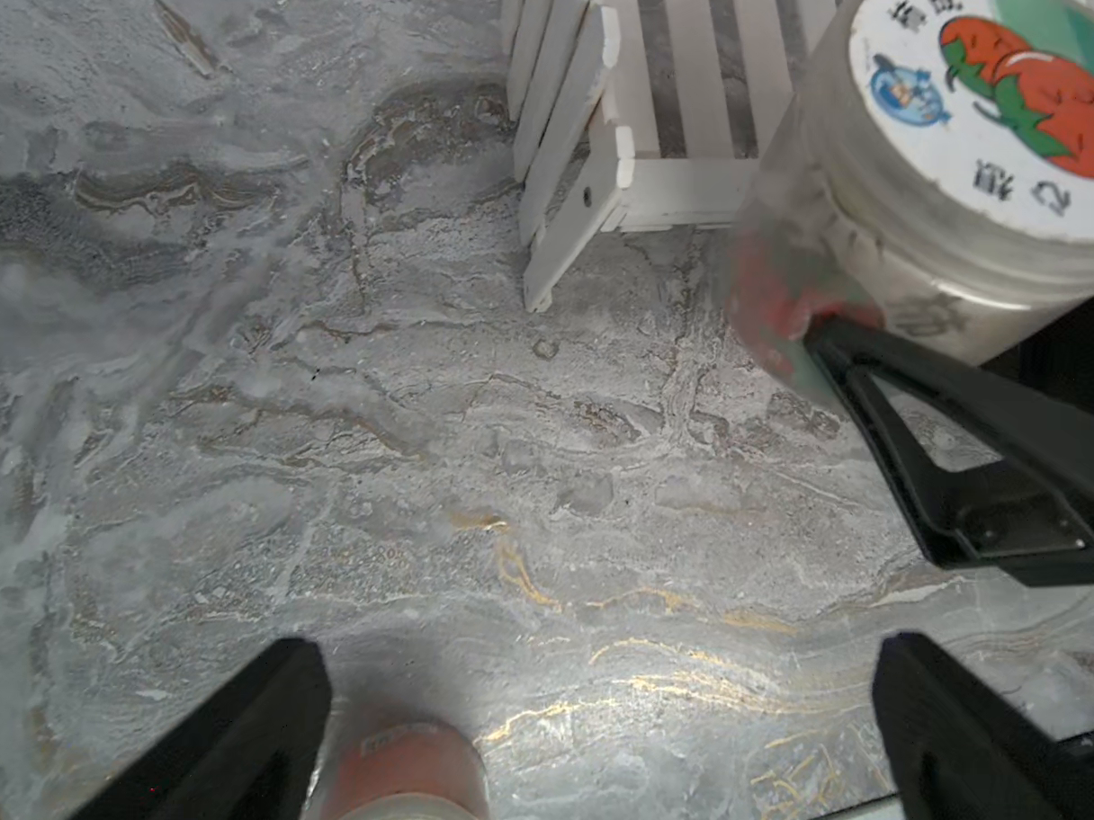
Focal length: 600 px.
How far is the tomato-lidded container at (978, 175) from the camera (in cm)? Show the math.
Real span ≈ 8.8 cm
Edges: (835, 16), (1028, 334)
Span in the image = √((1028 - 835)² + (334 - 16)²) = 372 px
Distance from the camera = focal length · real span / span in the image = 600 · 8.8 / 372 = 14.2 cm
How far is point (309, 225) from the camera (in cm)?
31.2
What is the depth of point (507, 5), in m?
0.34
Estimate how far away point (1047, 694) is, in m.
0.38
